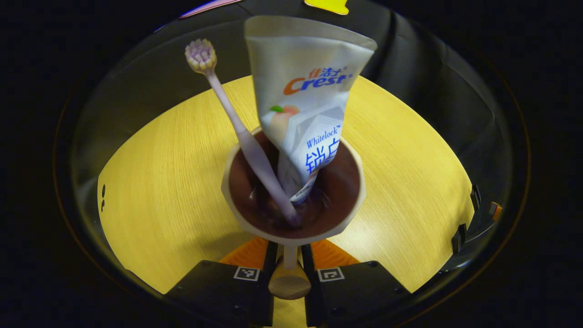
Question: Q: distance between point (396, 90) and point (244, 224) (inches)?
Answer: 30.3 inches

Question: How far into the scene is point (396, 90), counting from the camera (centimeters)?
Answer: 44.9 centimeters

